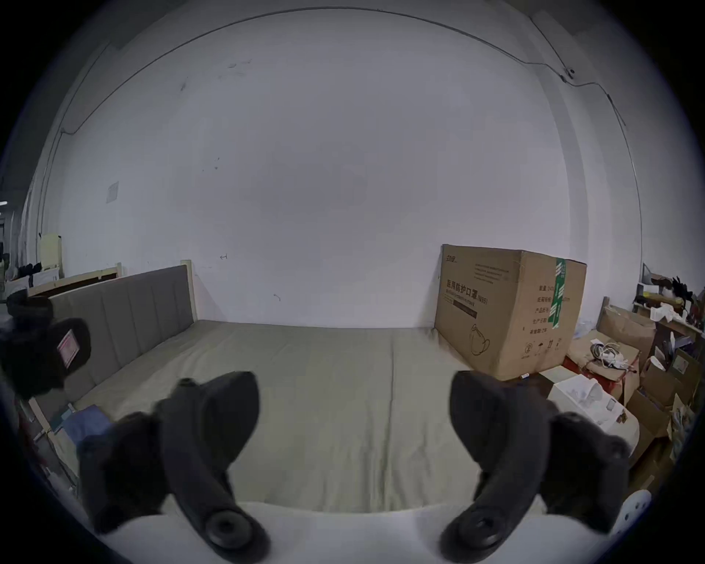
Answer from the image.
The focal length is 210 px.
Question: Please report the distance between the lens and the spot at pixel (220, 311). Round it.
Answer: 1.12 m.

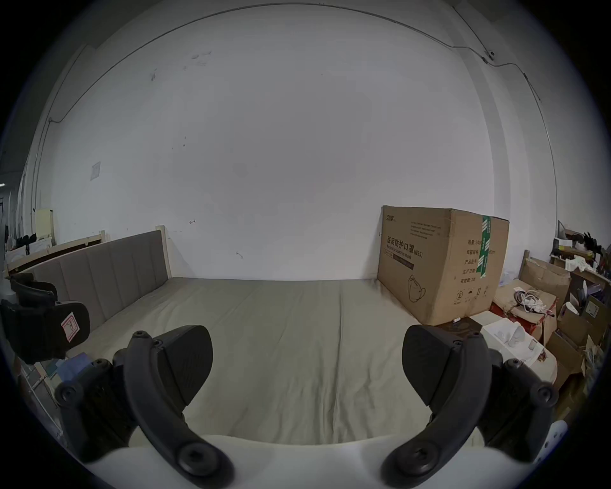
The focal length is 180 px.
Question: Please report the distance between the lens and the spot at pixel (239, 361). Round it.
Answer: 0.47 m.

